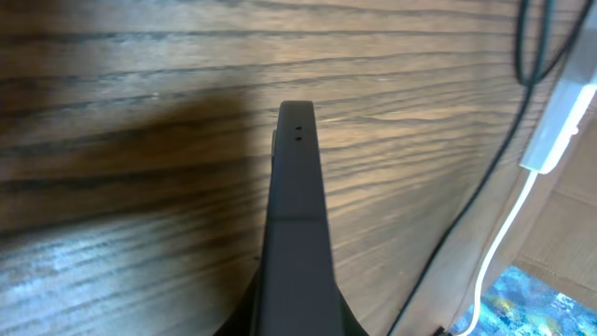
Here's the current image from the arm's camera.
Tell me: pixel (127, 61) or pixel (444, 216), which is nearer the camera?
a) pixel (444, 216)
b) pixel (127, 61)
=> b
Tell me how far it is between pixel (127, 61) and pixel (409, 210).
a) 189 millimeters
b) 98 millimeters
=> a
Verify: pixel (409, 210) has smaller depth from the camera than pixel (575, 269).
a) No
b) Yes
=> b
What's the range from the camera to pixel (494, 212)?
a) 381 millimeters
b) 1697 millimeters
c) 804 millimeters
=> a
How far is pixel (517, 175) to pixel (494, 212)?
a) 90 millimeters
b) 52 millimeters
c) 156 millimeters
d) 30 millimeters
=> b
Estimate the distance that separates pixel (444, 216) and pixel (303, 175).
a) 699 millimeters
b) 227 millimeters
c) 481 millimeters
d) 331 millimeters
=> b
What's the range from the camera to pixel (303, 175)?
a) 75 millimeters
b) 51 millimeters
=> a
